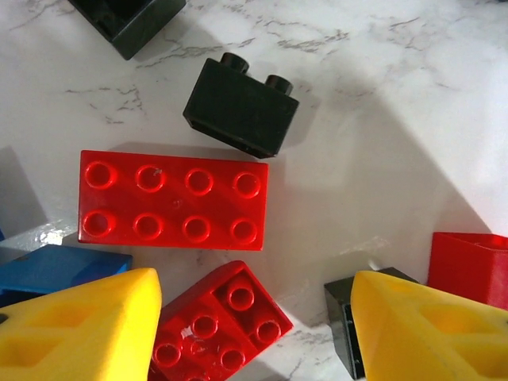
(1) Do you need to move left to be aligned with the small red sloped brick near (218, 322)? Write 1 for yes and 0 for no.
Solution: 1
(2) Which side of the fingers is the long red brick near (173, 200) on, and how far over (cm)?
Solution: 2.8 cm left.
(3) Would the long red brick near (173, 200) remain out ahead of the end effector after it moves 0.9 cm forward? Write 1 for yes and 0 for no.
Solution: 1
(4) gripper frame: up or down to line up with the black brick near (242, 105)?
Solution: Up.
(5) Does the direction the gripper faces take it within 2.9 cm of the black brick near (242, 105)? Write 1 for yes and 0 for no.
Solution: 0
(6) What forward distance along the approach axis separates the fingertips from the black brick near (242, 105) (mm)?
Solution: About 26 mm.
